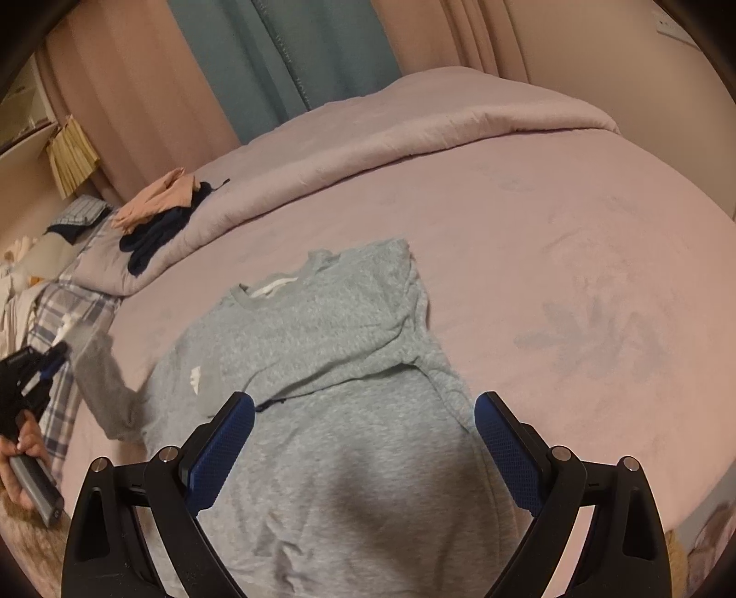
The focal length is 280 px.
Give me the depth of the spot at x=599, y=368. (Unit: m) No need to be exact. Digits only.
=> 0.18
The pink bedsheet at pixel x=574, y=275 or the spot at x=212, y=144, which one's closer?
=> pink bedsheet at pixel x=574, y=275
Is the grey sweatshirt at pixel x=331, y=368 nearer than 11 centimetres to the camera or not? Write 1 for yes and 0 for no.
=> 0
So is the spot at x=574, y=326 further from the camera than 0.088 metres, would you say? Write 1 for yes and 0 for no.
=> 1
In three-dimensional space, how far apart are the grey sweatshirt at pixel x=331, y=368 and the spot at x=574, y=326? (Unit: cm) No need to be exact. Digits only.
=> 23
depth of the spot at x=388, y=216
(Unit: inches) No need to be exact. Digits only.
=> 17
